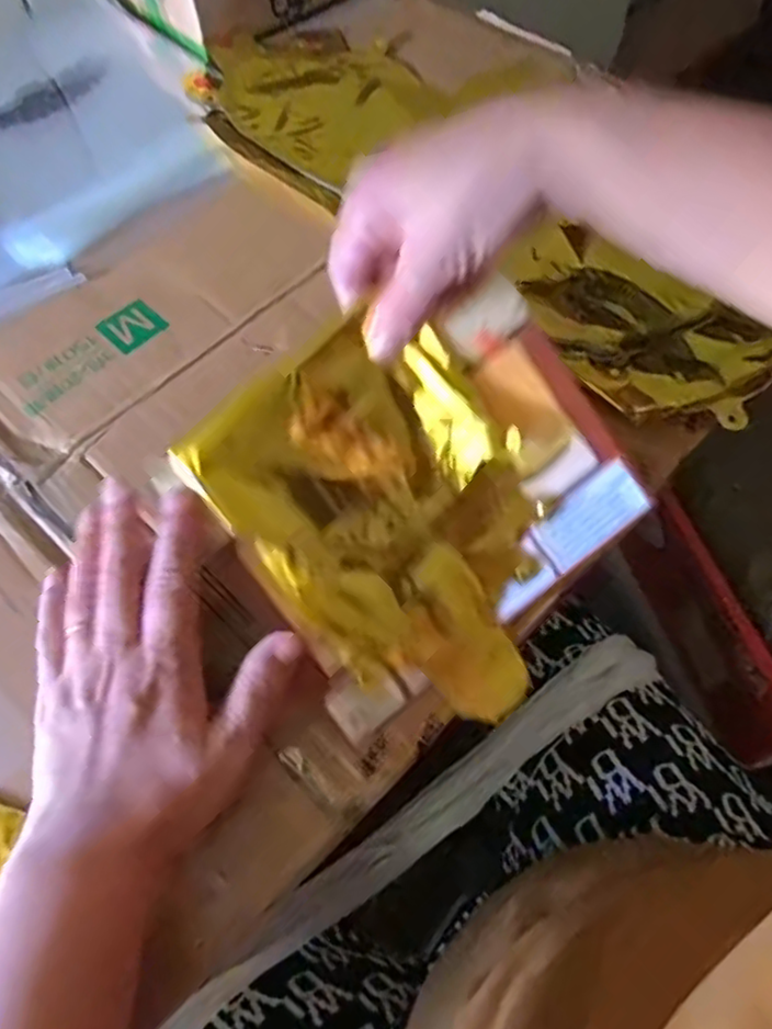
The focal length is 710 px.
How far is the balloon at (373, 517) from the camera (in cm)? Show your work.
Endpoints: (265, 374), (521, 702)
Real size ≈ 19.9 cm
Apparent size = √((521 − 265)² + (702 − 374)²) = 416 px
Distance = focal length × real size ÷ apparent size = 710 × 19.9 ÷ 416 = 34.0 cm
